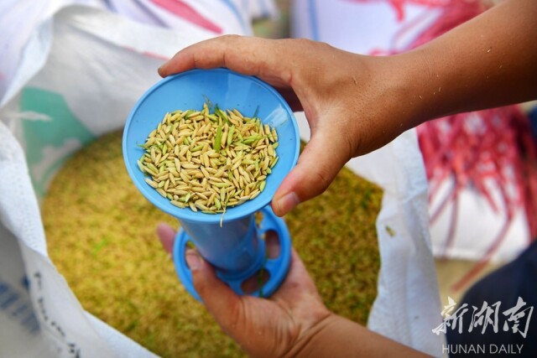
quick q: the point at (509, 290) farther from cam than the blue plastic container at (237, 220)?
yes
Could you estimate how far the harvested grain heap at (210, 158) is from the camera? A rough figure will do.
466 millimeters
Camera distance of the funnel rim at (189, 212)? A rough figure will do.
439 millimeters
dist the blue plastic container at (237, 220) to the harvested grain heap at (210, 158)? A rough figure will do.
43 millimeters
